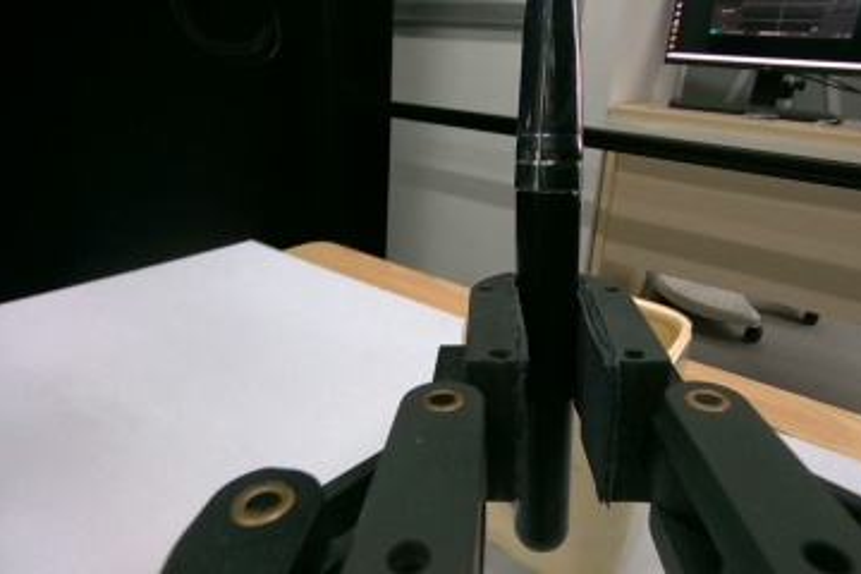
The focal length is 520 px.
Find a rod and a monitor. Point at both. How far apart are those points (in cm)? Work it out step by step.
Rod: at (548, 123), depth ≈ 9.3 cm
Monitor: at (771, 37), depth ≈ 145.1 cm
Gap in the image plane ≈ 100.9 cm
Depth gap = 145.1 - 9.3 = 135.8 cm
Distance = √(gap in the image plane² + depth gap²) = √(100.9² + 135.8²) = 169.2 cm
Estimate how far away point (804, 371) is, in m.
1.592
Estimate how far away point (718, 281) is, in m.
1.362
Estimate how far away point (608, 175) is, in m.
1.403
